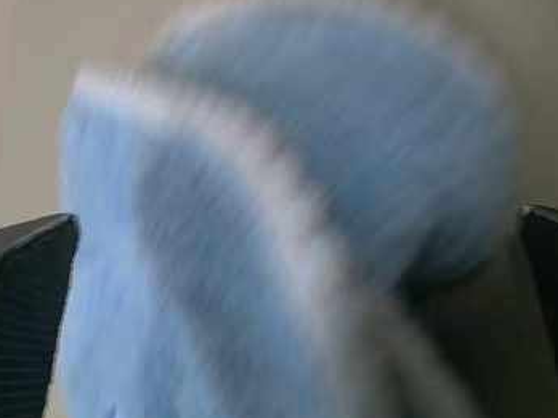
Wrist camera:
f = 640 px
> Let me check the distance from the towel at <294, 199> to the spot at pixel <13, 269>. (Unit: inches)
Roughly 1.5 in.
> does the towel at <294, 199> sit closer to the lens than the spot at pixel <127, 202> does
Yes
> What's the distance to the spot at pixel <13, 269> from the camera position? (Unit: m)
Its depth is about 0.072 m.
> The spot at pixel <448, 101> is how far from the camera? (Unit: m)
Somewhere near 0.090 m.
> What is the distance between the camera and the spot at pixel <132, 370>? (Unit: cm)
Somewhere near 13.1 cm.
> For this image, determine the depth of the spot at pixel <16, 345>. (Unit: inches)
Roughly 2.9 in.
